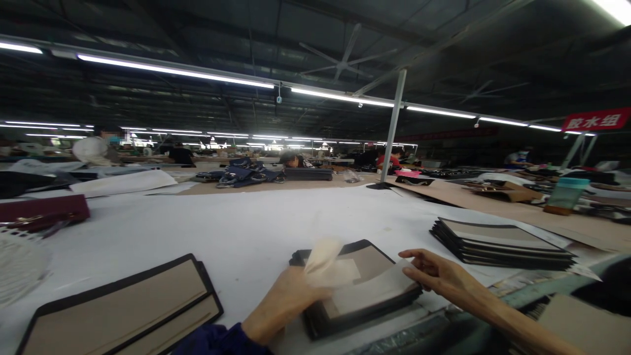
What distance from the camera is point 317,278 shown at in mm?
239

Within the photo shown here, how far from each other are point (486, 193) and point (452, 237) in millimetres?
860

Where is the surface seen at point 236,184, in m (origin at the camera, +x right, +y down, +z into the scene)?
(-0.553, 0.048, 1.114)

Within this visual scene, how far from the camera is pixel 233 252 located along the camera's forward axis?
1.255ft

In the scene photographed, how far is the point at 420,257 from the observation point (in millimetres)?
277

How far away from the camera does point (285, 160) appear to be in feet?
5.977

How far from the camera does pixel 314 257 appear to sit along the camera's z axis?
0.251 m

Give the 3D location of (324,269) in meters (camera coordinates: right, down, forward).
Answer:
(0.018, 0.191, 0.246)

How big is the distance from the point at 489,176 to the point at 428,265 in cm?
206.7

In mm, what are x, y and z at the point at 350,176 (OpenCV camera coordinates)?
(354, -47, 1474)

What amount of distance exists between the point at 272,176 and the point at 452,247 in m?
1.200

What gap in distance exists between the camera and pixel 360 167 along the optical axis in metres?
2.402

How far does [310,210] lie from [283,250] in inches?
12.00

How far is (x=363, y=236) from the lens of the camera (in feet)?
1.612

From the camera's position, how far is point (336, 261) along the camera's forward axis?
0.252 metres

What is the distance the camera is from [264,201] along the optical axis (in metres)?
0.805
